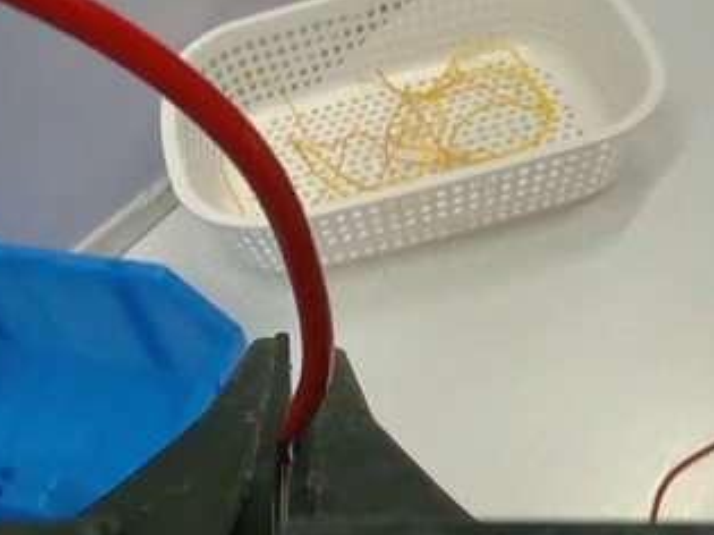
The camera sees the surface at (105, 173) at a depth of 71.5 cm.
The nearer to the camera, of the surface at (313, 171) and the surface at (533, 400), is the surface at (533, 400).
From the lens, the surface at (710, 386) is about 55.2 cm away.
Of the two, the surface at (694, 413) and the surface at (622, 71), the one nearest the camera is the surface at (694, 413).
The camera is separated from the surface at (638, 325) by 58.9 cm.
